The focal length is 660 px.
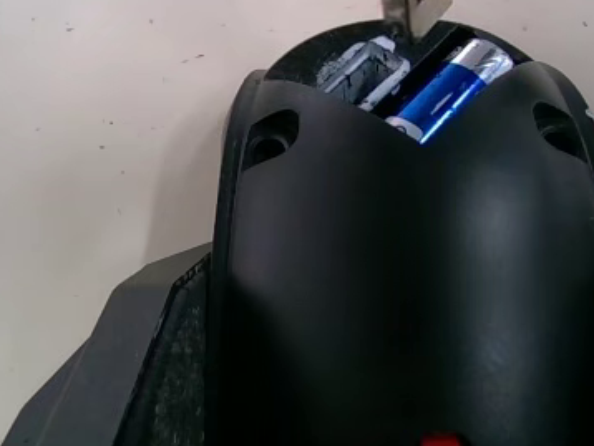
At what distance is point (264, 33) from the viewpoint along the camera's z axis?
13.7 cm

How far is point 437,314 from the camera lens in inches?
3.07

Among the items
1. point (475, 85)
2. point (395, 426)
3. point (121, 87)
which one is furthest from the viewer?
point (121, 87)

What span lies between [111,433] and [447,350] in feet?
0.125

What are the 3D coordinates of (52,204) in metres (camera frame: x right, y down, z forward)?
(-0.044, -0.003, 0.122)

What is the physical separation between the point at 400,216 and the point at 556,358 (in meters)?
0.025

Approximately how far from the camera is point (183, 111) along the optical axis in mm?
129

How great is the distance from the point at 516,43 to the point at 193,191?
72mm

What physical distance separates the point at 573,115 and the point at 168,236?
70 millimetres

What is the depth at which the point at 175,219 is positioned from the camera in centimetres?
11.8

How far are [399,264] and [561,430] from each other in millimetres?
26

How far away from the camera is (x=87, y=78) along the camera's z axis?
0.136 meters

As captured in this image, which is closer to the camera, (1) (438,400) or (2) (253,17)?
(1) (438,400)

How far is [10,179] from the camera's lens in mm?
126

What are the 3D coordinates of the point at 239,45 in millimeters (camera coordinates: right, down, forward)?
(-12, -37, 136)

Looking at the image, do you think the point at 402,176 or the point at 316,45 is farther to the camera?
the point at 316,45

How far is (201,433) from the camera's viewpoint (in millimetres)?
79

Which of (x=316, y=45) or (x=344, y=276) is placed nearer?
(x=344, y=276)

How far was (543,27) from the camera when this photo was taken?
132 millimetres

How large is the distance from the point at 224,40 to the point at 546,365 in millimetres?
94

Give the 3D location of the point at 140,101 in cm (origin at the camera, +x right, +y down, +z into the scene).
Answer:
(-3.1, -2.4, 13.2)

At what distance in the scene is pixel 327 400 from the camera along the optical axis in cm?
7.6

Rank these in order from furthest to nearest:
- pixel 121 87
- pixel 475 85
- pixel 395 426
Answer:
1. pixel 121 87
2. pixel 475 85
3. pixel 395 426
